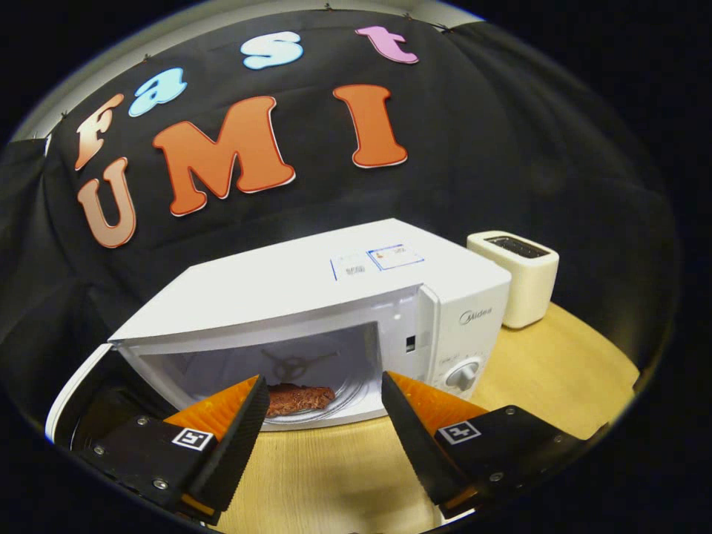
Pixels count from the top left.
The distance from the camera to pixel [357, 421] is 28.4 centimeters.
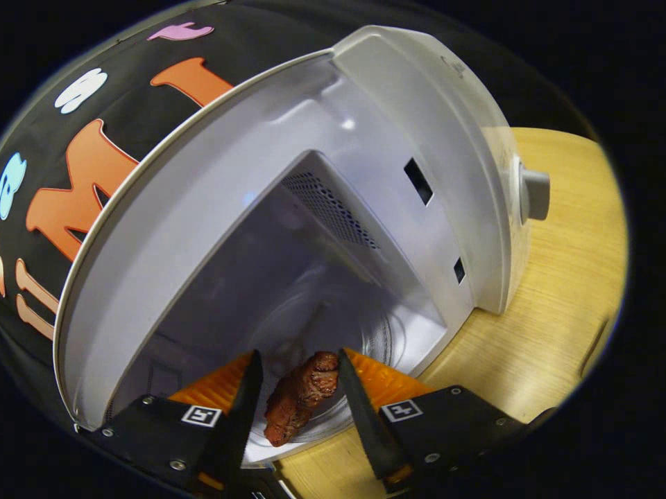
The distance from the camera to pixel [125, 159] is 28.6 centimeters.
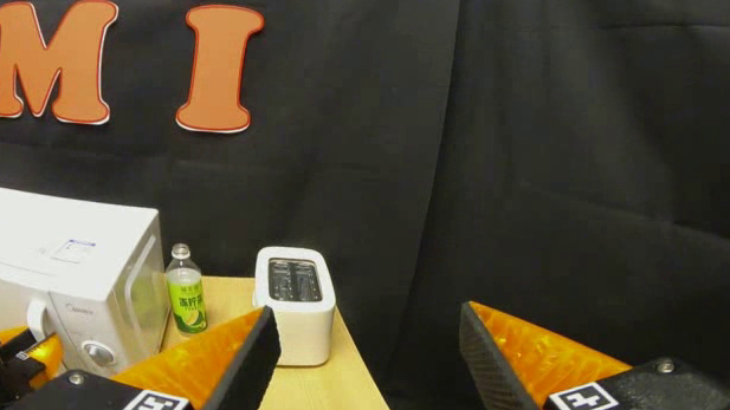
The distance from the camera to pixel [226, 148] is 78.3 centimeters.
